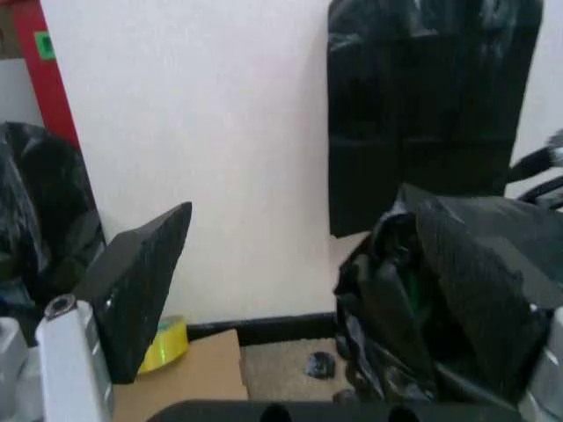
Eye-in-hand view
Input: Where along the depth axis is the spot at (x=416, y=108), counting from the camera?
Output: 45.3cm
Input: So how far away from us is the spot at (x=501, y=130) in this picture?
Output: 46.1cm
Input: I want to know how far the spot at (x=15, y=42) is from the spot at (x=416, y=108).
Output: 99.3cm
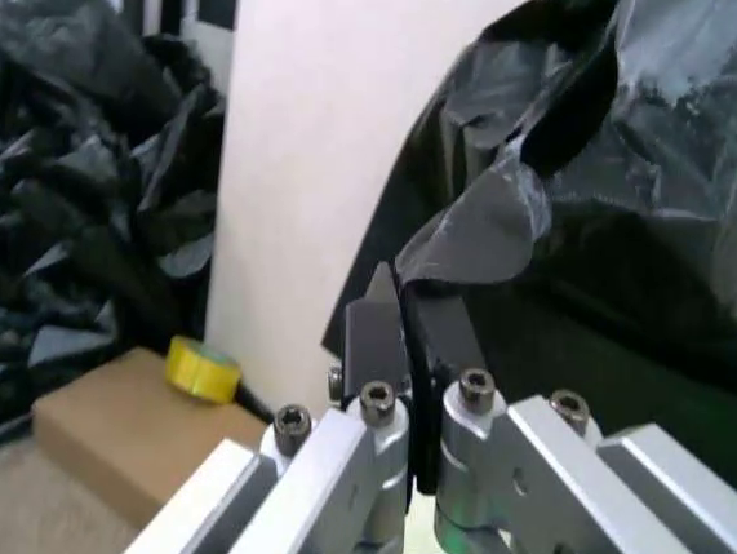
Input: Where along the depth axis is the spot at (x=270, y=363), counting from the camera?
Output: 69.6cm
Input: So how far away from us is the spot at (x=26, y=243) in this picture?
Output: 61.6cm
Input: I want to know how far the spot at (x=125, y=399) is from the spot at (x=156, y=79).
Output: 54.0cm
